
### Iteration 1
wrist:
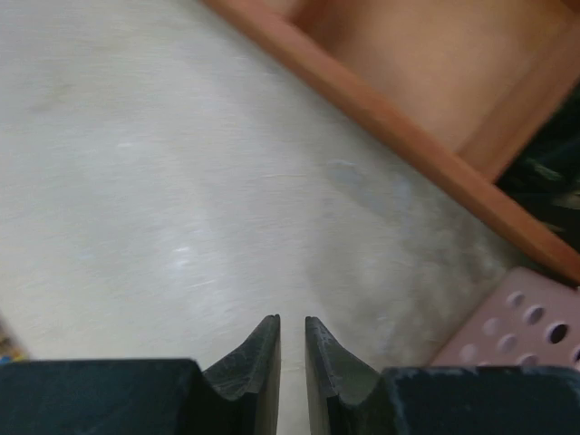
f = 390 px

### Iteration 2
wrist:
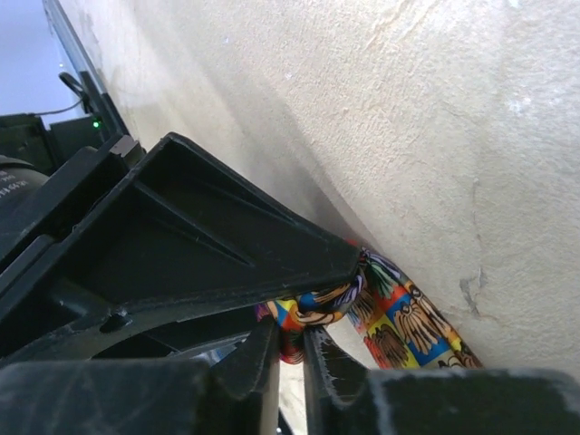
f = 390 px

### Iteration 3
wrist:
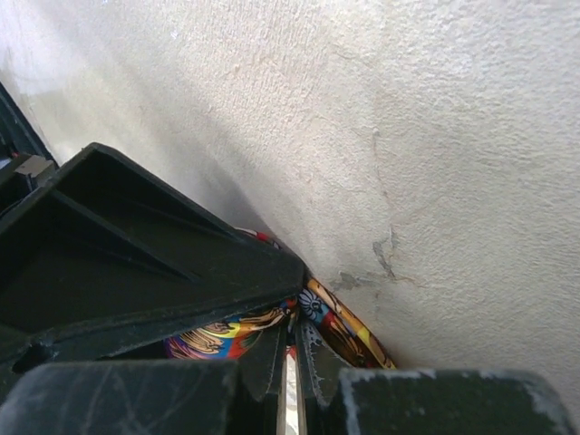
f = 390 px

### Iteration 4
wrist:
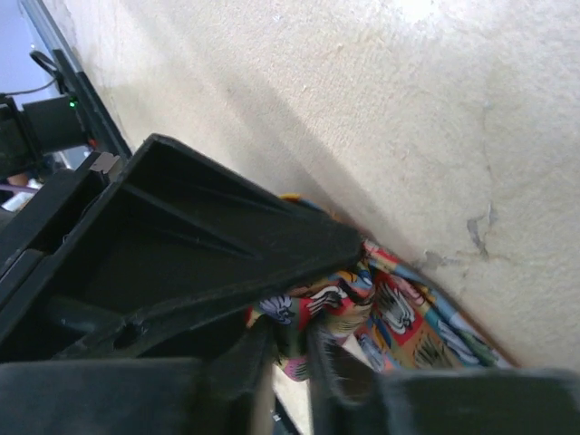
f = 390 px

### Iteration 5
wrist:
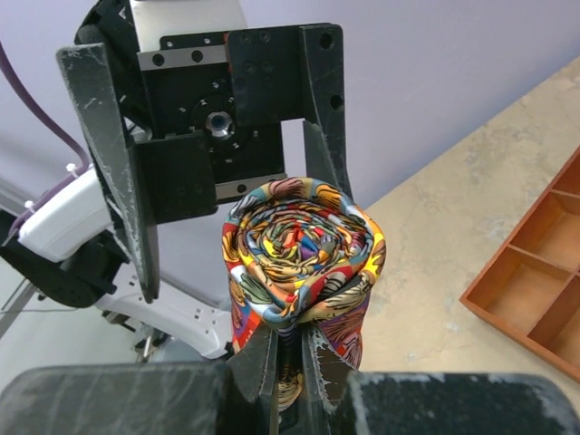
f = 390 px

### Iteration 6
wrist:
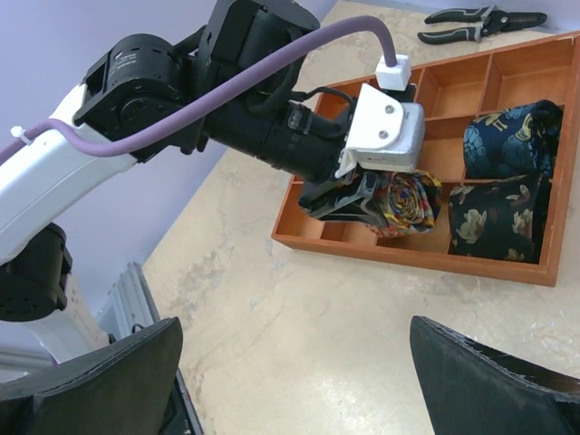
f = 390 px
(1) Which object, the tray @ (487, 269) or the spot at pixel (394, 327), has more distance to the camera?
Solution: spot at pixel (394, 327)
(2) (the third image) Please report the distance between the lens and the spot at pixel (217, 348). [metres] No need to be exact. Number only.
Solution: 0.13
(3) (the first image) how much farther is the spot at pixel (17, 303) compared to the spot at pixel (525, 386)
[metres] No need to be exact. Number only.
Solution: 0.17
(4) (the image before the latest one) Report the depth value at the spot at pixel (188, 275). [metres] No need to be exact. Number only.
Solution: 0.96
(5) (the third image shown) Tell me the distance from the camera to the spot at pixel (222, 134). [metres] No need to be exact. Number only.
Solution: 0.14
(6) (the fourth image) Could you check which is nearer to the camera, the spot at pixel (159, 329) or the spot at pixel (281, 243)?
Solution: spot at pixel (159, 329)
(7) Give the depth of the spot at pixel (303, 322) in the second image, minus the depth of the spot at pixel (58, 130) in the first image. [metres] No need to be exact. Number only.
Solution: -0.06
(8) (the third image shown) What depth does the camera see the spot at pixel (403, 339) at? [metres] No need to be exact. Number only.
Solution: 0.12
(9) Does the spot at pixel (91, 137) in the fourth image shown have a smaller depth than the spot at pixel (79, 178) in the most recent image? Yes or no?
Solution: No
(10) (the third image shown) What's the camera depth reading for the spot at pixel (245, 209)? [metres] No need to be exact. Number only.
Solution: 0.15
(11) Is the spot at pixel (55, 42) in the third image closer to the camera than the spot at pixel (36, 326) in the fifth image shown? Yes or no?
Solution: Yes
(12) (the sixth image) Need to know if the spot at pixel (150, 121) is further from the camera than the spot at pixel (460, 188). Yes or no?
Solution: No
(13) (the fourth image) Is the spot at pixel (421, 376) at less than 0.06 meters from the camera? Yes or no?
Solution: Yes
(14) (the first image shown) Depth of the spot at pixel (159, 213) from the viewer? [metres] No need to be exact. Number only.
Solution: 0.19
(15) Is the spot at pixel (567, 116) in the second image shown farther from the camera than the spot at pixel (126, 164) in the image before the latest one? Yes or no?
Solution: No
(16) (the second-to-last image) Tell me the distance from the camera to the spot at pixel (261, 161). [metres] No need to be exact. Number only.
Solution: 0.25
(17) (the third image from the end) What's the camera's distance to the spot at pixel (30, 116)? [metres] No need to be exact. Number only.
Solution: 0.45
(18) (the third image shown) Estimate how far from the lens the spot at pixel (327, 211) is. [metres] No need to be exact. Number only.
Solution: 0.12
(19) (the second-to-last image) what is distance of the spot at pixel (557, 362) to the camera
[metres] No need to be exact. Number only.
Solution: 0.36
